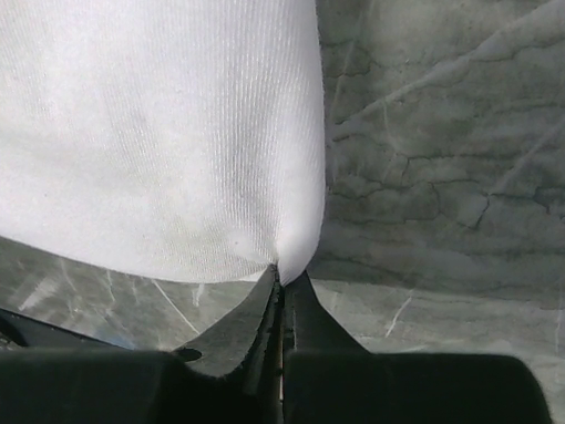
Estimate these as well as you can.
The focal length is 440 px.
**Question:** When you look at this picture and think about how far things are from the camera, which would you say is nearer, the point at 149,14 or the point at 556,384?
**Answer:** point at 149,14

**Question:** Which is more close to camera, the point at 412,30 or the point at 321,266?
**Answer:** point at 412,30

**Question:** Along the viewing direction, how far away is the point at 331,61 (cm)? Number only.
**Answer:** 8.8

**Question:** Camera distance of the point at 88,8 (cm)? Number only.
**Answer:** 8.7

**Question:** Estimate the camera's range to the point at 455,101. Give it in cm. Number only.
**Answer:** 8.4

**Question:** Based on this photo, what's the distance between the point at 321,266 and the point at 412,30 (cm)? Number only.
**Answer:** 8.5

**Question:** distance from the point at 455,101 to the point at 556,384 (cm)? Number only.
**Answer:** 11.9

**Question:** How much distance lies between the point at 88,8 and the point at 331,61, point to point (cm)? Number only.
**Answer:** 4.9

